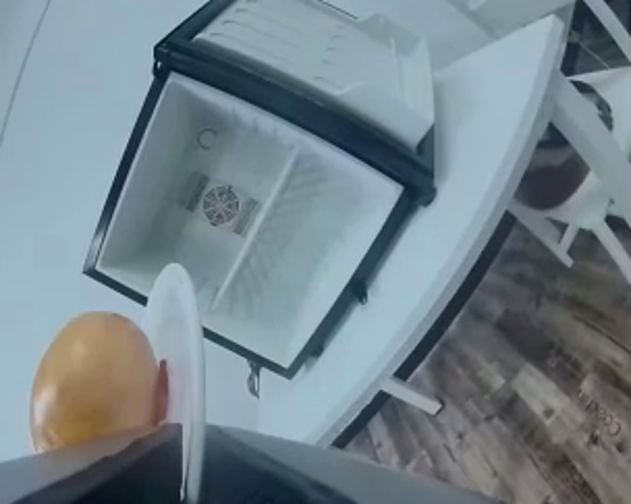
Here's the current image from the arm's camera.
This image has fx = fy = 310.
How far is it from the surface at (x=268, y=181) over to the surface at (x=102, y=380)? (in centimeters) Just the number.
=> 64.1
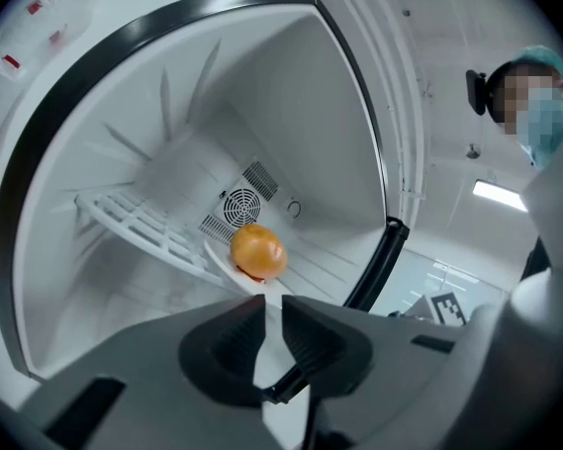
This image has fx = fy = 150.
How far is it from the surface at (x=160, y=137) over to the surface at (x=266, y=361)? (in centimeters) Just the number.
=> 42.6
